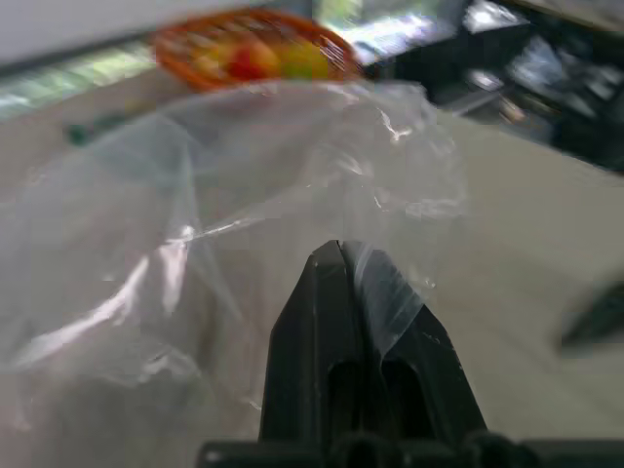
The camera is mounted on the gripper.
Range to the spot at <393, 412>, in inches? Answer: It's roughly 2.3 in from the lens.
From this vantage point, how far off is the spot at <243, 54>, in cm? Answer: 42.2 cm from the camera.
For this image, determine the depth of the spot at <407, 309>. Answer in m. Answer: It's 0.068 m away.
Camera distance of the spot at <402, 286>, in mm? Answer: I'd estimate 72 mm.
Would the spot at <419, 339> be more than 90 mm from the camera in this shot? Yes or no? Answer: no
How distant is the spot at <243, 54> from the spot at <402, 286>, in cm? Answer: Around 41.9 cm.
